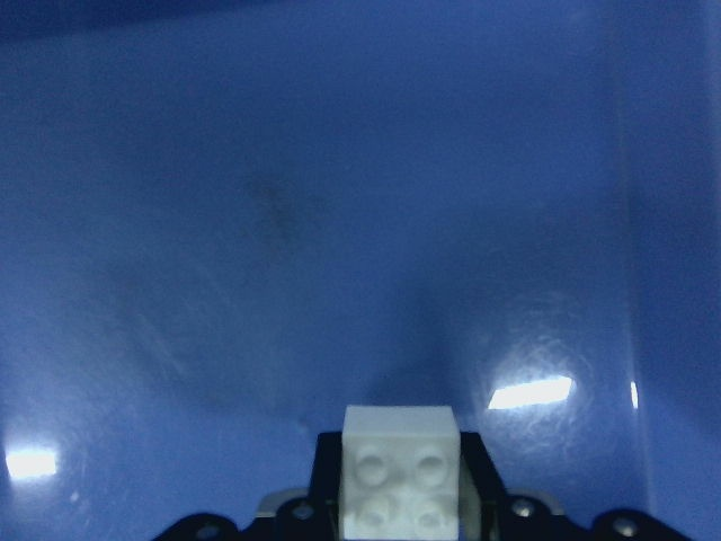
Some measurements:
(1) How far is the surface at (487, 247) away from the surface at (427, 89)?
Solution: 0.05 meters
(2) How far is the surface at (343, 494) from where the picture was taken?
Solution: 0.13 meters
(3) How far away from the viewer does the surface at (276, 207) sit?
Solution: 0.17 meters
